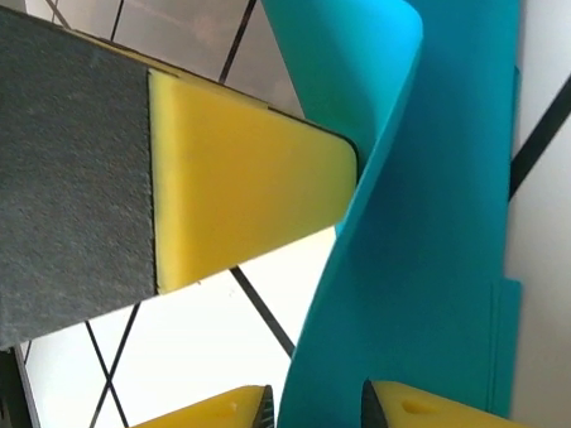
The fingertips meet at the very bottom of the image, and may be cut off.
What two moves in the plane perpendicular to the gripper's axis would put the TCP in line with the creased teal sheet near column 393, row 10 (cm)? It's 1.5 centimeters right and 6.6 centimeters up.
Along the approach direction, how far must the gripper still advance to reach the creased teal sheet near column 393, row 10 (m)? Close to 0.042 meters.
